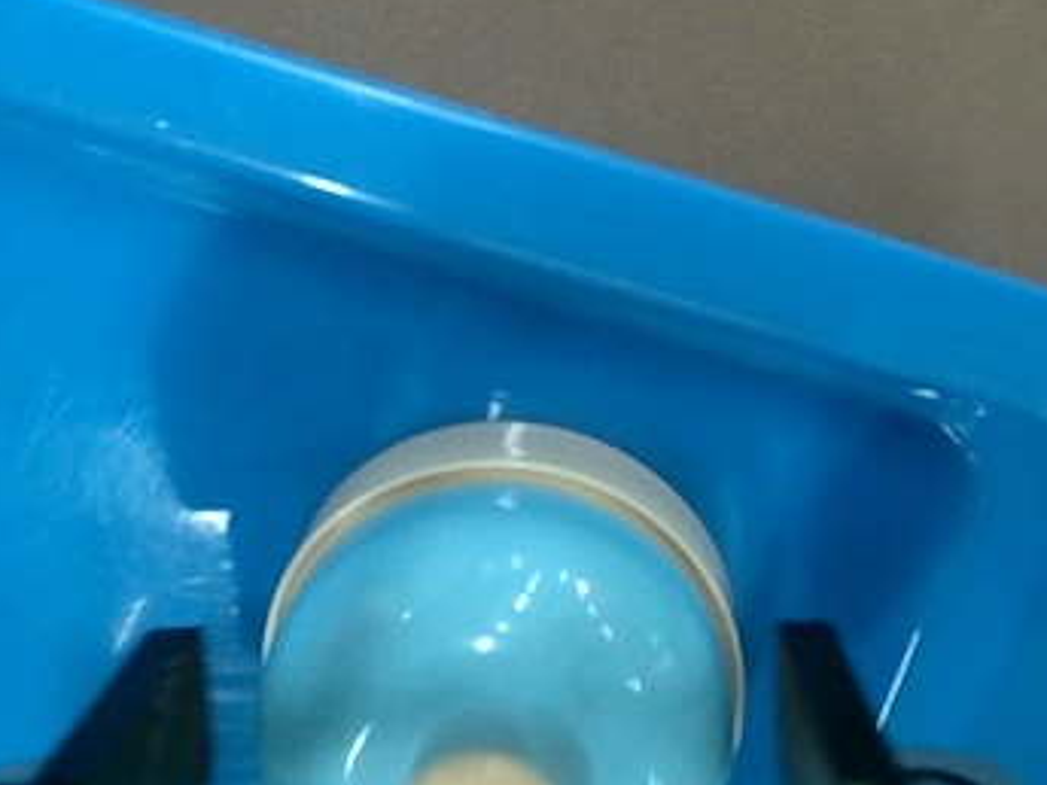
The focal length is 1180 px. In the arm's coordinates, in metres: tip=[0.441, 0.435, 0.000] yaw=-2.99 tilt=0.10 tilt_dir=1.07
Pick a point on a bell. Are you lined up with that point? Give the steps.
Bell: pixel (503, 667)
Spot straight below the gripper: (489, 661)
Offset right in the image ≈ 0.006 m
Offset up in the image ≈ 0.018 m
Image right, in the arm's axes = (cos(yaw), sin(yaw)) = (cos(-2.99), sin(-2.99)) = (-0.989, -0.151)
Image up, in the arm's axes = (-sin(yaw), cos(yaw)) = (0.151, -0.989)
Move = offset right · image right + offset up · image up = 0.006 · (-0.989, -0.151) + 0.018 · (0.151, -0.989) = (-0.003, -0.019) m
Goal = tip + move = (0.441, 0.435) + (-0.003, -0.019) = (0.438, 0.416) m
Length of the move = √((-0.003)² + (-0.019)²) = 0.019 m
Lined up (within 0.02 m)? 0.019 < 0.02, so yes
